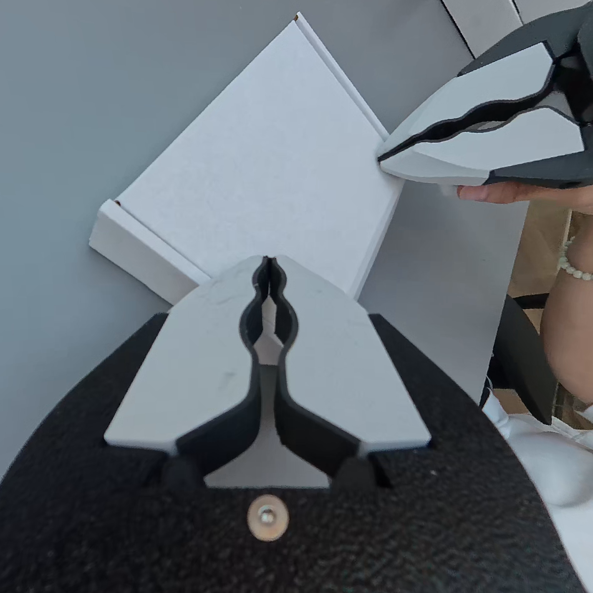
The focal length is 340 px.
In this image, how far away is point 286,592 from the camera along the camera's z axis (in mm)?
43

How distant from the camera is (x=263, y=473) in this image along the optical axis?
188mm

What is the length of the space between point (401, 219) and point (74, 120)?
0.247 m

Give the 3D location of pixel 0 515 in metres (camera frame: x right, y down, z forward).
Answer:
(-0.047, 0.034, 0.050)

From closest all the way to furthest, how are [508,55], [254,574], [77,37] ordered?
1. [254,574]
2. [77,37]
3. [508,55]

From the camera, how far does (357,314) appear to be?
0.096 m

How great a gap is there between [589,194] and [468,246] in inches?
5.73

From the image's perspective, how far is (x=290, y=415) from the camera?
0.233 feet

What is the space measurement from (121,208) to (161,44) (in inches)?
5.45

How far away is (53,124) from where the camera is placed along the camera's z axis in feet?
0.481

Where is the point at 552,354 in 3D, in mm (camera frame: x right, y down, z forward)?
(276, 62, 395)

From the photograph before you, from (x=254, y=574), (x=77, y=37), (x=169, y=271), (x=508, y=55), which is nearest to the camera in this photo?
(x=254, y=574)

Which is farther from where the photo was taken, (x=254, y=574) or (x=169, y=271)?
(x=169, y=271)

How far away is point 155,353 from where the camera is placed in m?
0.079

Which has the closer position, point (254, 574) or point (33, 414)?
point (254, 574)

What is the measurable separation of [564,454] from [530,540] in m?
0.424

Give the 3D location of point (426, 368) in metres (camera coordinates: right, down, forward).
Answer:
(0.029, 0.016, 0.081)

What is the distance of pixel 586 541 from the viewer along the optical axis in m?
0.299

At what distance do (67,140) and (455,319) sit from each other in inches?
12.75

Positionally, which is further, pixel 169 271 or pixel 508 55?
pixel 508 55

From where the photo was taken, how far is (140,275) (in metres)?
0.146

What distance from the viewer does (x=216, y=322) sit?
90 mm

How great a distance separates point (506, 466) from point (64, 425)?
82mm
